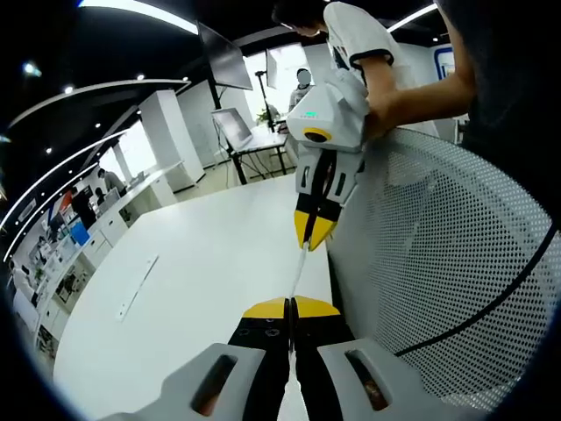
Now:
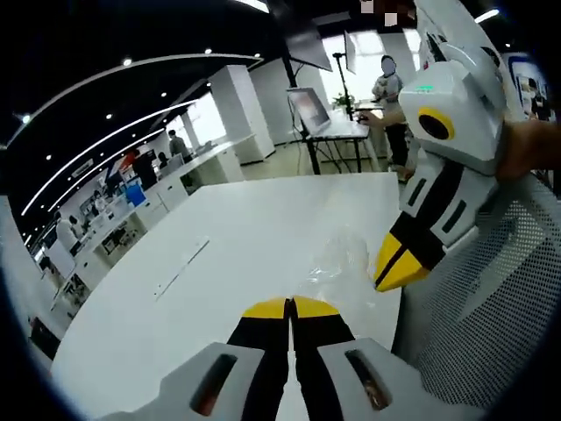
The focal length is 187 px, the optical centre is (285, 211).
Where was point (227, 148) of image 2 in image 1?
[159, 177]
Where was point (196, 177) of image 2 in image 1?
[133, 211]
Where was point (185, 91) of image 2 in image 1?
[117, 121]
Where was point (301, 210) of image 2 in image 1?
[234, 214]
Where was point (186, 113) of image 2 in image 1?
[117, 144]
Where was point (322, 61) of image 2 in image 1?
[243, 82]
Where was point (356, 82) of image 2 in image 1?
[277, 96]
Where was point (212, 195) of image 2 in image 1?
[152, 218]
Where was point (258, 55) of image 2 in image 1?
[185, 79]
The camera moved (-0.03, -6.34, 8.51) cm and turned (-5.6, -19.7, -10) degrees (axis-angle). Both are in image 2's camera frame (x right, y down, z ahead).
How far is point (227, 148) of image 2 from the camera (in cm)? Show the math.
In image 1: (159, 177)
Lens distortion: too large to triangulate
Estimated depth: about 328.7 cm
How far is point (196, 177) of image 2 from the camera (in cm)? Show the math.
In image 1: (133, 211)
Lens distortion: too large to triangulate
Estimated depth: about 353.2 cm
